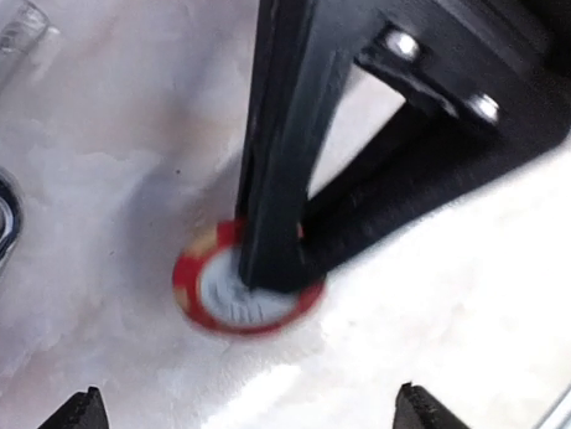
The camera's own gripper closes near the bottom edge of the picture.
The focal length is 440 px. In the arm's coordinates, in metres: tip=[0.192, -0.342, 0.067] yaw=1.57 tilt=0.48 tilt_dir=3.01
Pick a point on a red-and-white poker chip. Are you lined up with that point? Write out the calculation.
Red-and-white poker chip: pixel (212, 295)
Where the gripper would land: (236, 346)
Error right in the picture ~ -0.008 m
Error up in the picture ~ 0.028 m
Picture right, in the arm's axes = (cos(yaw), sin(yaw)) = (cos(1.57), sin(1.57)) = (0.001, 1.000)
Picture up, in the arm's axes = (-sin(yaw), cos(yaw)) = (-1.000, 0.001)
Move = error right * picture right + error up * picture up = -0.008 * (0.001, 1.000) + 0.028 * (-1.000, 0.001) = (-0.028, -0.008) m
Goal = tip + move = (0.192, -0.342) + (-0.028, -0.008) = (0.164, -0.350) m
Length of the move = sqrt((-0.028)**2 + (-0.008)**2) = 0.029 m
Lined up (within 0.02 m)? 0.029 >= 0.02, so no
